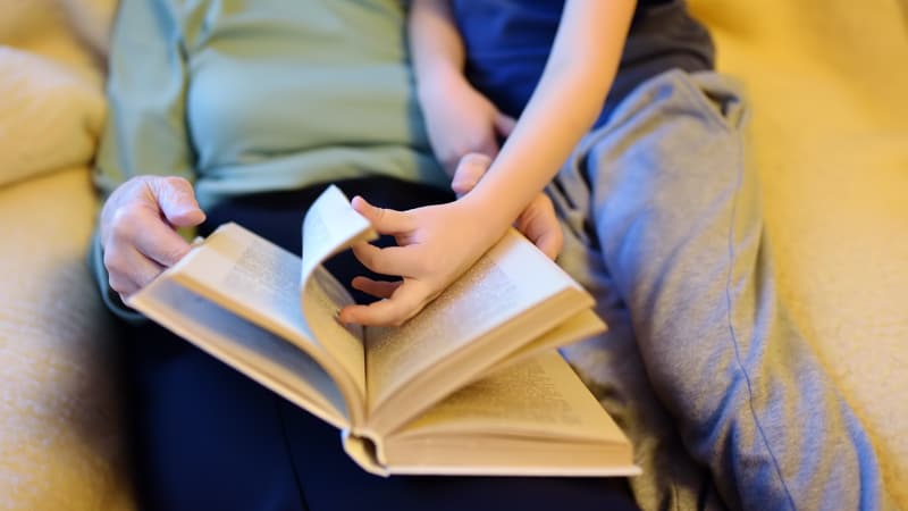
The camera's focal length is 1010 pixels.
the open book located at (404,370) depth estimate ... 20 in
